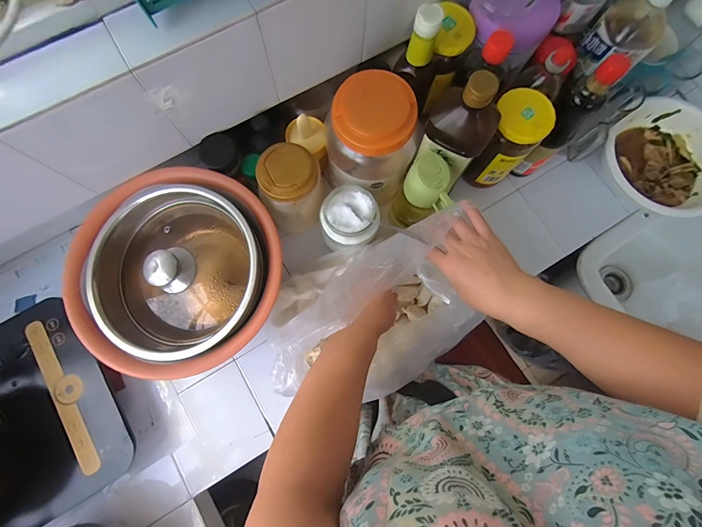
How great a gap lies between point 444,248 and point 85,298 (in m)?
0.486

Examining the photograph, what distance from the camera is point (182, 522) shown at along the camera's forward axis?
50.8cm

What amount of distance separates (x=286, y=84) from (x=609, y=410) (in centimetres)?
56.4

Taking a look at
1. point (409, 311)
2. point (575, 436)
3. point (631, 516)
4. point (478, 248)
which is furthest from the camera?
point (409, 311)

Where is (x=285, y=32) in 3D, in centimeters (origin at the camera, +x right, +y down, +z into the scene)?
(-9.4, -33.2, 47.0)

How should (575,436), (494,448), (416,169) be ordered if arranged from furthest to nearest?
(416,169) → (494,448) → (575,436)

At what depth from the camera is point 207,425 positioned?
53.7 centimetres

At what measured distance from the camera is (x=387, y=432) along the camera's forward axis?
331mm

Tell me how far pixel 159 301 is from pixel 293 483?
389 mm

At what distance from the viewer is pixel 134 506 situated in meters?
0.501

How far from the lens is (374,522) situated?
0.210m

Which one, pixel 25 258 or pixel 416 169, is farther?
pixel 25 258

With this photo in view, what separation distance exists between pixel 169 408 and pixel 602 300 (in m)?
0.794

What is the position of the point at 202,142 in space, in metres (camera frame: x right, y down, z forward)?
(-0.220, -0.180, 0.486)

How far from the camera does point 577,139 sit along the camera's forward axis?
1.952 feet

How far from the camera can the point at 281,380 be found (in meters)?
0.367

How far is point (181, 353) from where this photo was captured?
0.434m

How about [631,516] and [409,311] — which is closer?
[631,516]

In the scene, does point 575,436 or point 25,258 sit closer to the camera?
point 575,436

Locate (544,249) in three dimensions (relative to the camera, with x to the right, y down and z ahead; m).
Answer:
(0.367, -0.027, 0.624)

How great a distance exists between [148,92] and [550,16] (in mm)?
573

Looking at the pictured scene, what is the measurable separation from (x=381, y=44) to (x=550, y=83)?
27.3 centimetres

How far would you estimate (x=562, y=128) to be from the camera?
1.609 ft
